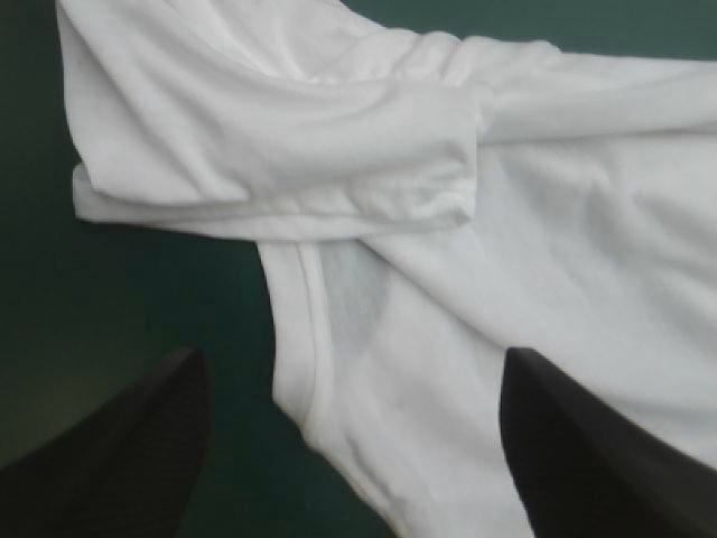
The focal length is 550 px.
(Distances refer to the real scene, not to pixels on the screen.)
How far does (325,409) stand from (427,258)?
8.1cm

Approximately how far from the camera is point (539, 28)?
0.892ft

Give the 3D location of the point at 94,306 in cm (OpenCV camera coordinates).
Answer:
(-11.5, 2.9, 24.8)

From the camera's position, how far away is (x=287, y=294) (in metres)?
0.248

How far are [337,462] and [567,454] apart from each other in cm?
17.4

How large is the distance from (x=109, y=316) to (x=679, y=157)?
0.914ft

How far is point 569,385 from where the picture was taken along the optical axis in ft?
0.325

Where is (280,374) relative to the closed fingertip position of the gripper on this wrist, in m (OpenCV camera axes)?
(-0.033, 0.026, 0.119)

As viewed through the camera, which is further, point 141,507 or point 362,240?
point 362,240

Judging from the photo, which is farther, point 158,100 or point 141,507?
point 158,100

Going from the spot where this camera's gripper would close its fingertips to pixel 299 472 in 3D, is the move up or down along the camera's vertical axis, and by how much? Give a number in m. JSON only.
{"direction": "down", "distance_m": 0.073}

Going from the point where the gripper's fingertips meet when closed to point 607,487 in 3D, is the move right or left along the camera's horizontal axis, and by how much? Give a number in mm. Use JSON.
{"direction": "right", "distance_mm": 33}

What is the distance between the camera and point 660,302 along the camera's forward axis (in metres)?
0.266

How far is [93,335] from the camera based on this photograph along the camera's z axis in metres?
0.248

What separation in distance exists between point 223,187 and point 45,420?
0.128 metres

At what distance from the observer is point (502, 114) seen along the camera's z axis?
0.265 meters

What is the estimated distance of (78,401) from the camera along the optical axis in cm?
24.6

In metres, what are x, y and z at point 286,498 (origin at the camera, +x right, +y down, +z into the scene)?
(-0.030, 0.115, 0.251)

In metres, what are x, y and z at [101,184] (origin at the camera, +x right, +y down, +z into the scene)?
(-0.111, -0.025, 0.244)

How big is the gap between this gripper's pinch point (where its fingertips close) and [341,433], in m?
0.136

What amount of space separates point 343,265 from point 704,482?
7.67 inches

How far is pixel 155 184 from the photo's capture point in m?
0.252

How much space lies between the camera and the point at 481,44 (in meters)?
0.267

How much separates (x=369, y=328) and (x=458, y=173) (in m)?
0.084
